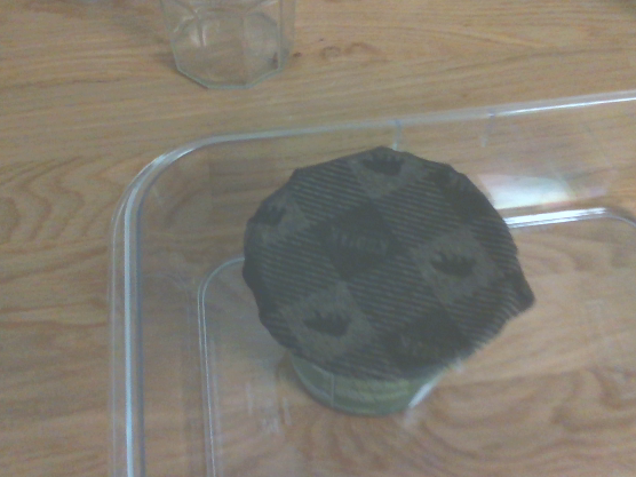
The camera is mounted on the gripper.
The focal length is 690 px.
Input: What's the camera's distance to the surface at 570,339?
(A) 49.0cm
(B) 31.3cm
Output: (B) 31.3cm
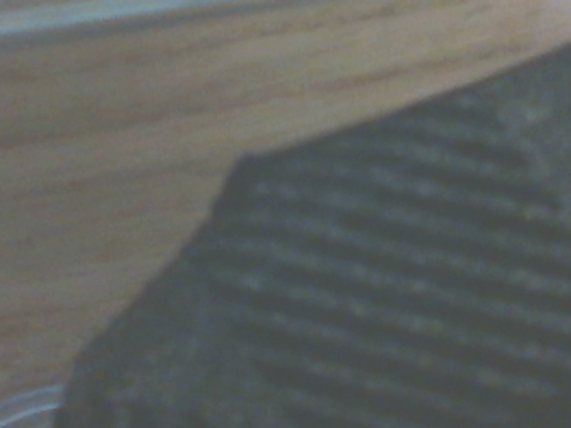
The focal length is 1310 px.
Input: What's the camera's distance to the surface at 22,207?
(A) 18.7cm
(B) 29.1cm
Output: (A) 18.7cm
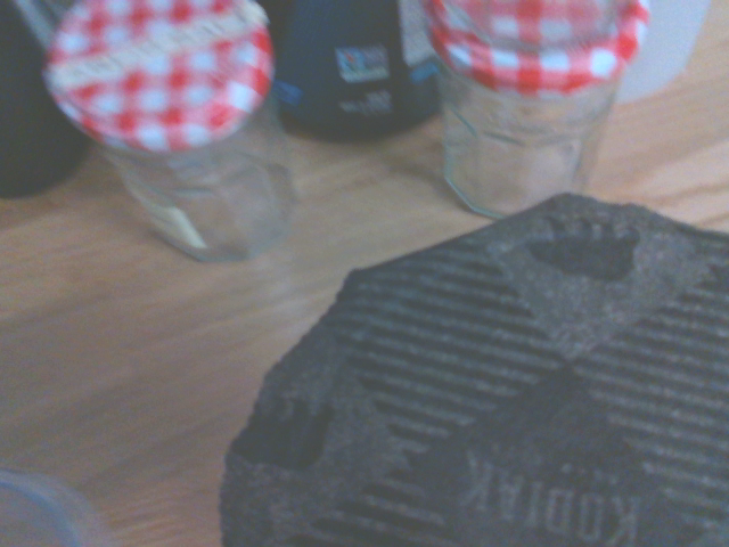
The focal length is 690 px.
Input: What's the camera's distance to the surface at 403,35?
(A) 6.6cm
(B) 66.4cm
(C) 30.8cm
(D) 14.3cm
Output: (C) 30.8cm
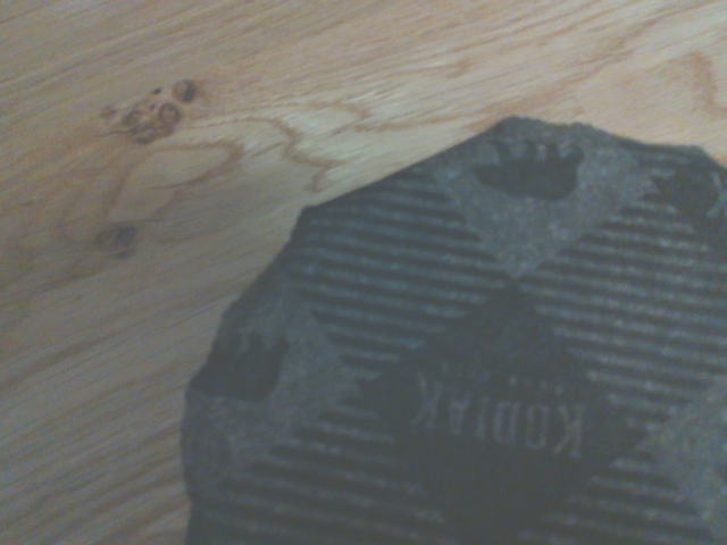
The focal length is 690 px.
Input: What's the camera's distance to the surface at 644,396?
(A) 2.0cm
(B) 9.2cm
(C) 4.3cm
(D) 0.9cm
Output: (B) 9.2cm
